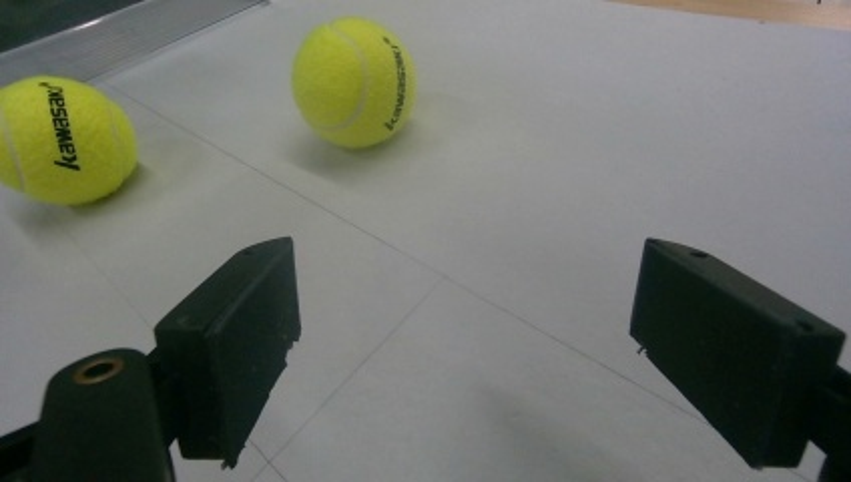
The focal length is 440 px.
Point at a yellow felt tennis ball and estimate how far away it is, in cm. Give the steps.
Pixel: (67, 129)
Edges: (68, 79), (68, 203)
Span in the image = 203 - 79 = 124 px
Real span ≈ 6.4 cm
Depth = focal length · real span / span in the image = 440 · 6.4 / 124 = 22.7 cm
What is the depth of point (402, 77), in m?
0.223
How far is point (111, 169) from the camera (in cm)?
23.3
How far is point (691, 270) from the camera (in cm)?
7.9
